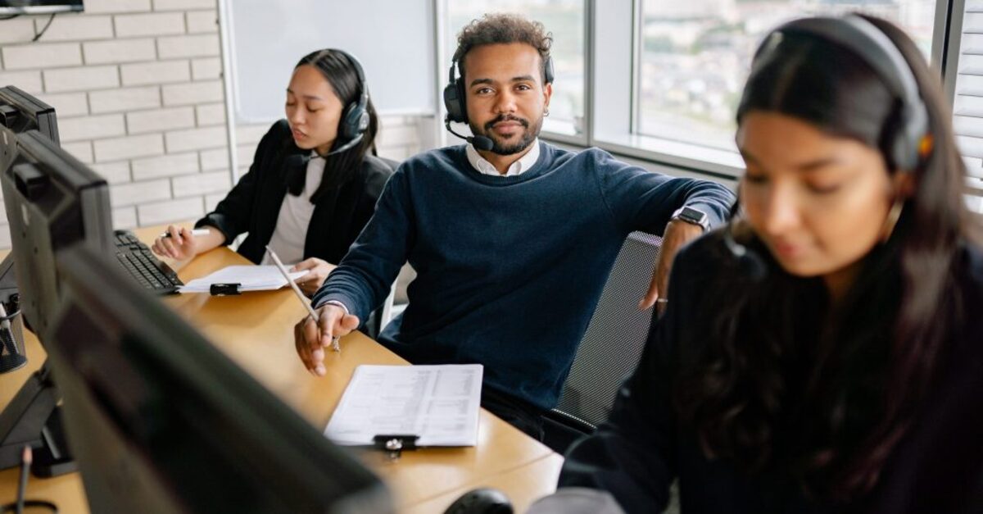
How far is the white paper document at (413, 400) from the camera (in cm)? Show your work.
Edges: (335, 408), (480, 408)
Physical span ≈ 22.0 cm
Span in pixels = 480 − 335 = 145 px
Focal length ≈ 890 px
Distance = focal length × physical span ÷ span in pixels = 890 × 22.0 ÷ 145 = 135.0 cm
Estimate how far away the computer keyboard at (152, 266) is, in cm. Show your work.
Edges: (113, 232), (179, 292)
Physical span ≈ 21.3 cm
Span in pixels = √((179 − 113)² + (292 − 232)²) = 89 px
Distance = focal length × physical span ÷ span in pixels = 890 × 21.3 ÷ 89 = 213.0 cm
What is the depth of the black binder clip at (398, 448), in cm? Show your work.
Edges: (373, 447), (416, 447)
Physical span ≈ 5.9 cm
Span in pixels = 416 − 373 = 43 px
Distance = focal length × physical span ÷ span in pixels = 890 × 5.9 ÷ 43 = 122.1 cm
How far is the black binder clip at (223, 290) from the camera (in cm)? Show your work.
Edges: (209, 291), (240, 291)
Physical span ≈ 7.0 cm
Span in pixels = 240 − 209 = 31 px
Distance = focal length × physical span ÷ span in pixels = 890 × 7.0 ÷ 31 = 201.0 cm
